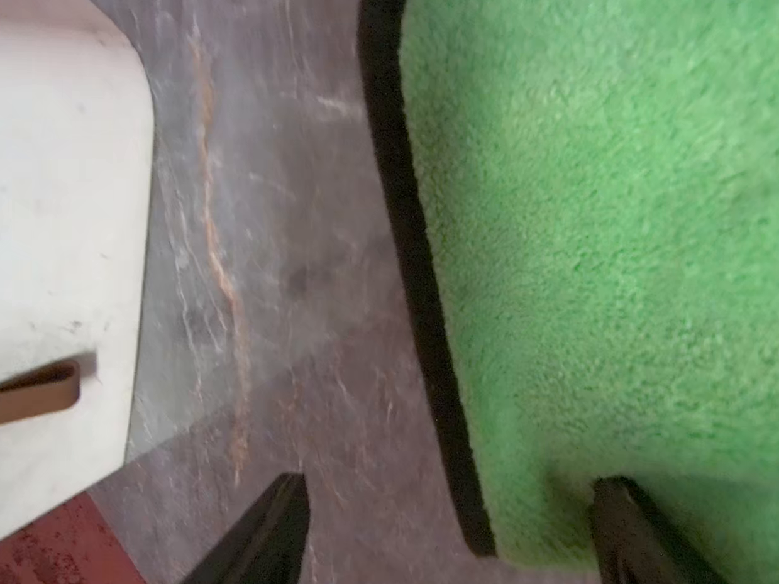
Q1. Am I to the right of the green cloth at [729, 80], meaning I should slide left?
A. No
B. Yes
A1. A

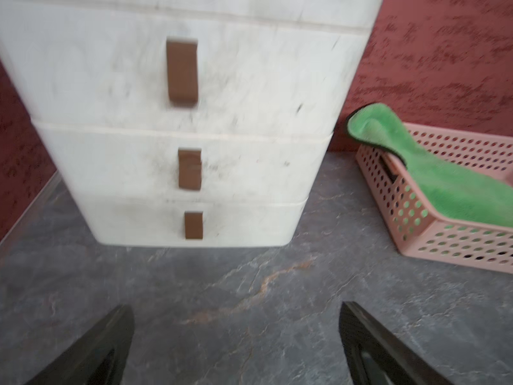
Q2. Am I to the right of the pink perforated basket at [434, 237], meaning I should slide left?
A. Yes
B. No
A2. B

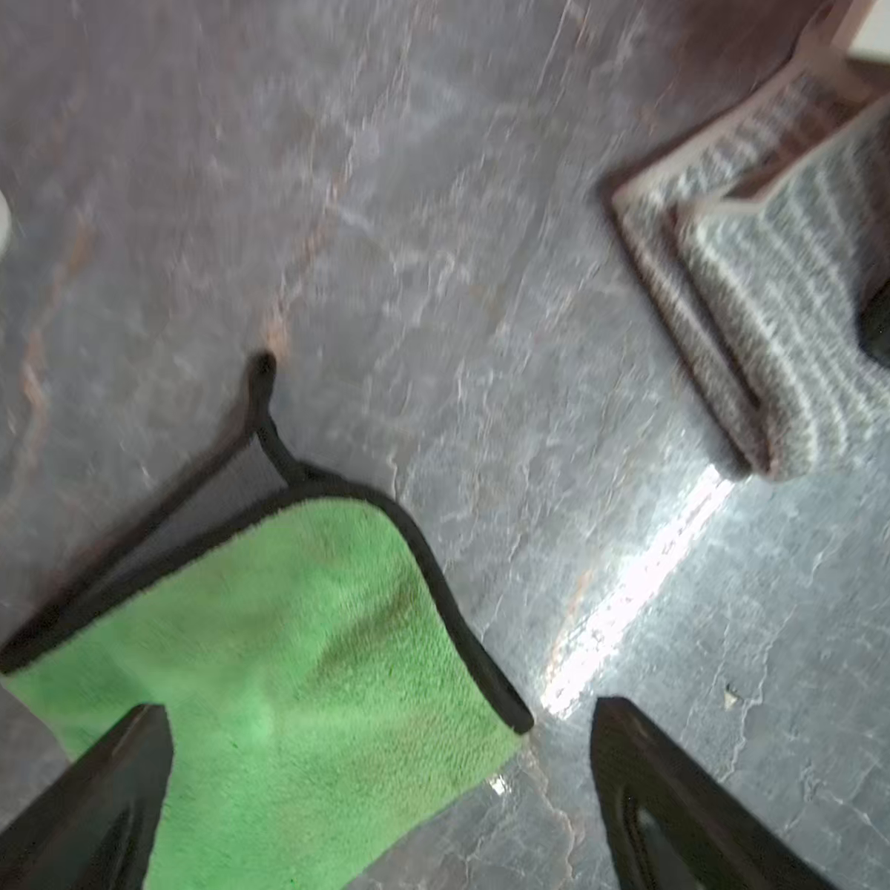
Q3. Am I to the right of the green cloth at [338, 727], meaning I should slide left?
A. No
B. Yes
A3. B

